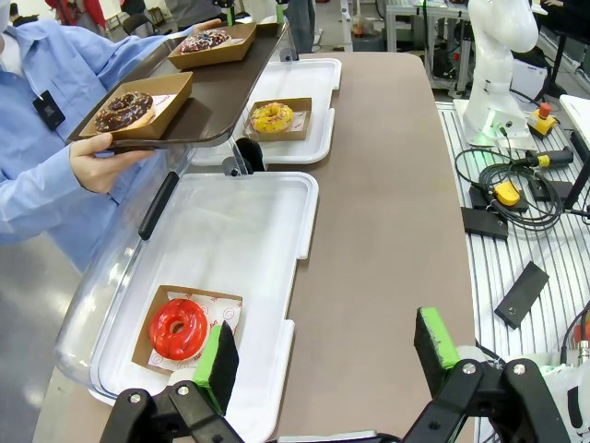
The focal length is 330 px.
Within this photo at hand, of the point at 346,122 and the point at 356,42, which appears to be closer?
the point at 346,122

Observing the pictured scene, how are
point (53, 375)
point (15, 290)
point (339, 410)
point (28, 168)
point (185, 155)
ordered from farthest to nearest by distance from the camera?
point (15, 290)
point (53, 375)
point (185, 155)
point (28, 168)
point (339, 410)

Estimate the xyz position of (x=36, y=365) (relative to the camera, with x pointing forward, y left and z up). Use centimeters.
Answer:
(131.2, 133.7, -72.4)

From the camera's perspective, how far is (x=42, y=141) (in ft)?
1.588

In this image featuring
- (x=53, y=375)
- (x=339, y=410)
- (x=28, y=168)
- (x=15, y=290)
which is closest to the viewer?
(x=339, y=410)

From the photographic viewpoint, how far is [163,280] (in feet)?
1.621

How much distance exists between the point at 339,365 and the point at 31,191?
502 mm

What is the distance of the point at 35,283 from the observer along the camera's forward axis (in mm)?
1594

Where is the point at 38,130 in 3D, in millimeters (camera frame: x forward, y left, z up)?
(472, 456, 179)

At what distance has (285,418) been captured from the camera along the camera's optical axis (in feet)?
1.219

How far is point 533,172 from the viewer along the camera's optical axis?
74.9 cm

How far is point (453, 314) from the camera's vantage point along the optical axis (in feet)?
1.453

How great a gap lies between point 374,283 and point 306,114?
0.451 m

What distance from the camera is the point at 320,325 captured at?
1.479ft

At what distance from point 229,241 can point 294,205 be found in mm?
128

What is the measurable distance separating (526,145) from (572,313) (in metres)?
0.517

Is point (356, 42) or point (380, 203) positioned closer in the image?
point (380, 203)

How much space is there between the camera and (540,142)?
819mm

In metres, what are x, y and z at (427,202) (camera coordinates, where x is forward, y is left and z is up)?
(0.579, -0.256, 0.048)

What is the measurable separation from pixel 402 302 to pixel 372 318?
0.054 meters

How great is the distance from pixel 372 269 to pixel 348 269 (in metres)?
0.039

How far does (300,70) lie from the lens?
91.9 centimetres

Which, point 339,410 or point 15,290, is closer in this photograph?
point 339,410
